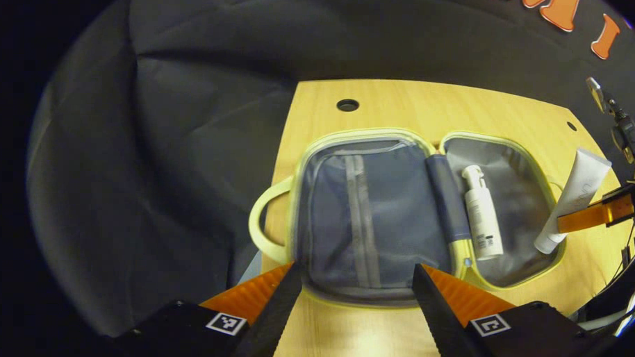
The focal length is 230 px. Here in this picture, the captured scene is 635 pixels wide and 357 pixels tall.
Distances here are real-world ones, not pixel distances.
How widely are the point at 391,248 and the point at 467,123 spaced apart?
43.8cm

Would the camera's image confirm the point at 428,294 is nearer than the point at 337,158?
Yes

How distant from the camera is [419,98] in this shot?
549 mm

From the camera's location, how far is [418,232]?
11.05 inches

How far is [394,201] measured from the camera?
32.4 centimetres

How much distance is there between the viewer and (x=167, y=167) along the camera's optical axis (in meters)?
0.609

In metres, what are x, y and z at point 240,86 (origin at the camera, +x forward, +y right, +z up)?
(0.601, -0.246, 0.314)

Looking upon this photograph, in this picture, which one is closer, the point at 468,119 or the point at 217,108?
the point at 468,119

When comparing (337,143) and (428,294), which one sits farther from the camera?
(337,143)

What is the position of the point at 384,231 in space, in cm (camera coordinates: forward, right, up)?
(29.8, 9.4, -8.7)

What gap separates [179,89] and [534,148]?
1042 mm

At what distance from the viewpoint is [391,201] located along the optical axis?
32.5cm

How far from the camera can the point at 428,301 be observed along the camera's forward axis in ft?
0.322

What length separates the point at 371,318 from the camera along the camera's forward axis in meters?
0.242

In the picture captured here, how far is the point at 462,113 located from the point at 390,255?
0.496 meters

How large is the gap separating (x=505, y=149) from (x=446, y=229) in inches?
10.69

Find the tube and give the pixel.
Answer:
(577,194)

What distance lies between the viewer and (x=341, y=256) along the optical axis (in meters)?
0.287
